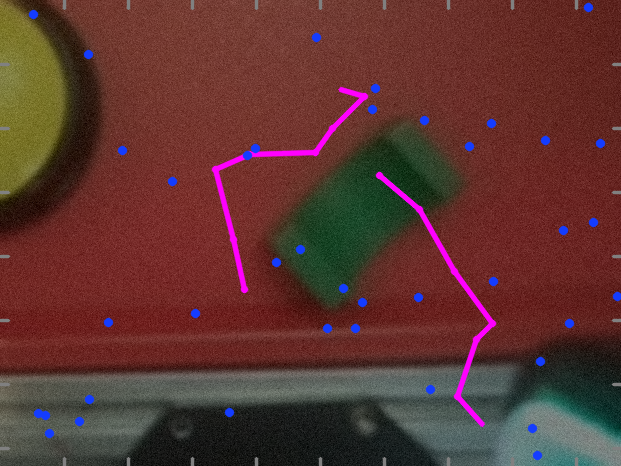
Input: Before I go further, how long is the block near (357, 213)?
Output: 60 mm
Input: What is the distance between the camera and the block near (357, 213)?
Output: 279 mm
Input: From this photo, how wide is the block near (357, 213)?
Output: 31 mm
